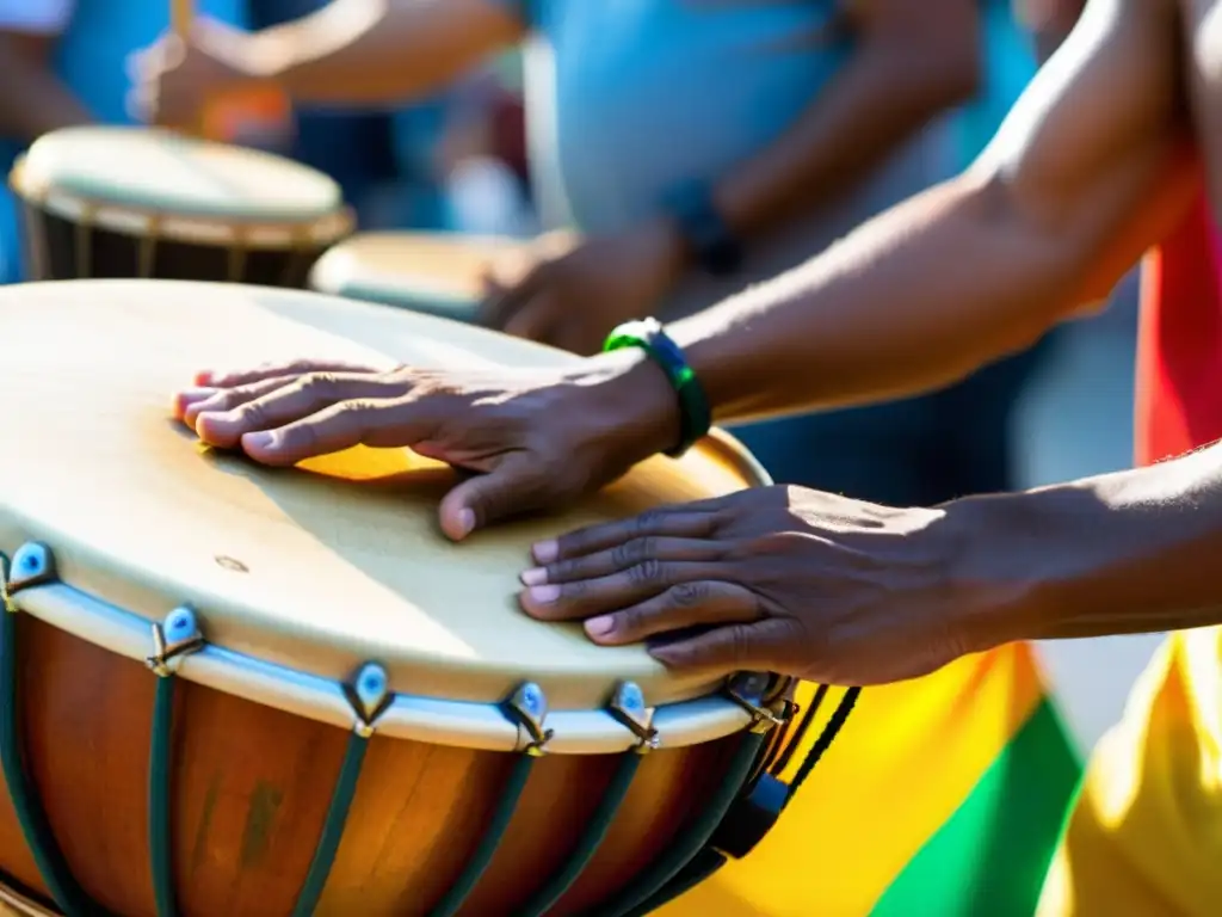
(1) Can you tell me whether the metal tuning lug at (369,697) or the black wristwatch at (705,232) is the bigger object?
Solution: In real life, the black wristwatch.
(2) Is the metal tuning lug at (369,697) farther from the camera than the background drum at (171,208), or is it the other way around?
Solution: The background drum is more distant.
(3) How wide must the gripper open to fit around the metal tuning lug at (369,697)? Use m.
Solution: Looks like 0.02 metres.
